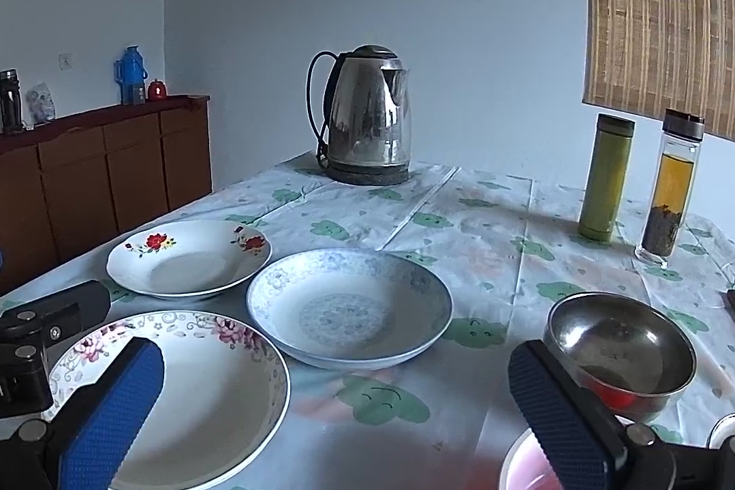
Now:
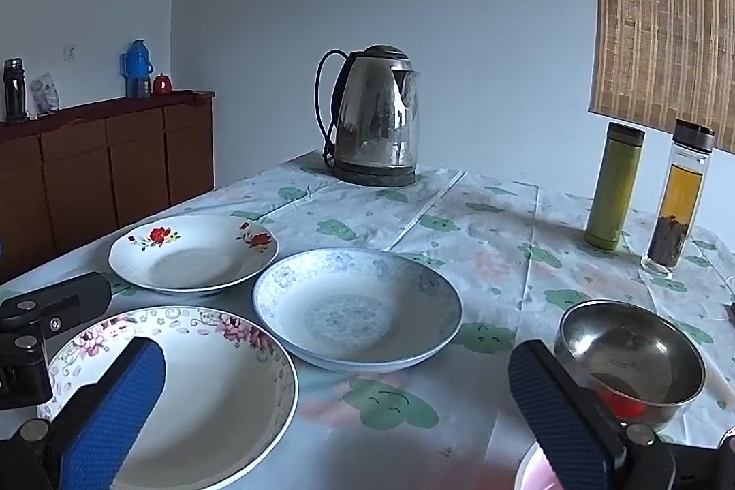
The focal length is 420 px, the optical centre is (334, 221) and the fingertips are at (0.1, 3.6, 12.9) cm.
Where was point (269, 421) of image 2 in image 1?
[264, 419]
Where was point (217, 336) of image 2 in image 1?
[213, 338]
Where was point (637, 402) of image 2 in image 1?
[628, 393]
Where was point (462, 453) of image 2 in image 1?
[454, 447]
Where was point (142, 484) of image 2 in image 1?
[142, 482]
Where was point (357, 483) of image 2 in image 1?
[352, 477]
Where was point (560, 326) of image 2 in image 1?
[549, 319]
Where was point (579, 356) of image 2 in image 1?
[569, 349]
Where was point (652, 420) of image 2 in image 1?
[644, 411]
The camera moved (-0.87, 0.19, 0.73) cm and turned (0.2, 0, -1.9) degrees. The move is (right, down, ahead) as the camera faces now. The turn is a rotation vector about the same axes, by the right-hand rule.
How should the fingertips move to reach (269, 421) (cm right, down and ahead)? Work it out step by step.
Match in image 1: (264, 419)
Lens distortion: too large to triangulate
Depth by eye ~ 23.2 cm
Right of the camera ~ -4.0 cm
Down from the camera ~ 12.2 cm
Offset = (right, down, depth) - fingertips = (-4.0, 12.2, 23.2) - (0.1, 3.6, 12.9) = (-4.1, 8.6, 10.3) cm
Between the fingers? no
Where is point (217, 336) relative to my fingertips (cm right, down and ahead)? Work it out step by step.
Match in image 1: (213, 338)
Lens distortion: small
Without the rotation = (213, 338) rotated by (-0.2, 0, 1.9) degrees = (209, 335)
Parallax in x = 209 - 217 = -8 px, too small to triangulate
Depth by eye ~ 30.5 cm
Right of the camera ~ -9.0 cm
Down from the camera ~ 8.8 cm
Offset = (right, down, depth) - fingertips = (-9.0, 8.8, 30.5) - (0.1, 3.6, 12.9) = (-9.1, 5.2, 17.6) cm
Between the fingers? no
